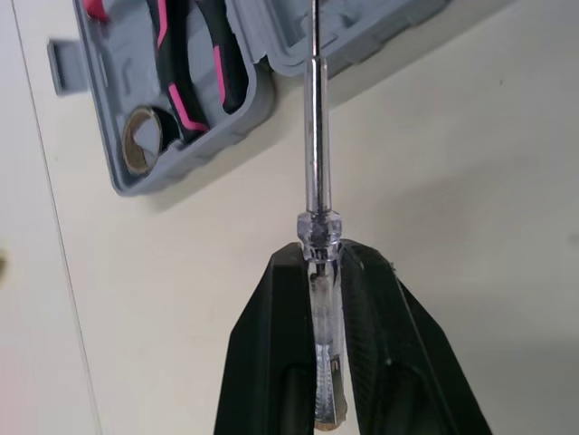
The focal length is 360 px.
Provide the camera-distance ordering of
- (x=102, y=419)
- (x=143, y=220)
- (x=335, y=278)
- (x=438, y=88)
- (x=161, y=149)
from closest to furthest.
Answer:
1. (x=335, y=278)
2. (x=438, y=88)
3. (x=161, y=149)
4. (x=143, y=220)
5. (x=102, y=419)

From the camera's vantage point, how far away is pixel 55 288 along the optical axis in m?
0.313

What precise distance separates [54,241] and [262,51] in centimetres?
27.3

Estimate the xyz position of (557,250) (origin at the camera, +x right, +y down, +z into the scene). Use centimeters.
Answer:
(8.5, 1.0, 11.2)

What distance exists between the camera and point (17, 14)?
1.180ft

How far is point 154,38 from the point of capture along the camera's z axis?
0.642 ft

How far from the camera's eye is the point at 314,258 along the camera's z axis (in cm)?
9.5

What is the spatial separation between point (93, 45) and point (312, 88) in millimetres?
218

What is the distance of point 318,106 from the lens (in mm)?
88

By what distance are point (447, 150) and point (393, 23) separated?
4.8cm

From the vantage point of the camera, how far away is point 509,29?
0.115m

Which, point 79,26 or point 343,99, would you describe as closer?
point 343,99

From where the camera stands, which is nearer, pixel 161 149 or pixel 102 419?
pixel 161 149

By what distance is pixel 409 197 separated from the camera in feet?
0.438

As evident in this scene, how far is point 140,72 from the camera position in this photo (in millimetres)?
216

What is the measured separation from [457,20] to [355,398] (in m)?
0.125

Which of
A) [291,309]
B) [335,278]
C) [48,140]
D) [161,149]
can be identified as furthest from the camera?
[48,140]

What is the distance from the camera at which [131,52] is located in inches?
8.70

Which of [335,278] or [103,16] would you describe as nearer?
[335,278]

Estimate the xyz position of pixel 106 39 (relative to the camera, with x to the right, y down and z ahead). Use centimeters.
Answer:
(-12.5, -12.1, 23.8)

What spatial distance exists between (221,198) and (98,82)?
0.125 metres

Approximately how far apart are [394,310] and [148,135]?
0.620 ft

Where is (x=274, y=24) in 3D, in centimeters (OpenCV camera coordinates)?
(-0.7, -8.2, 14.9)
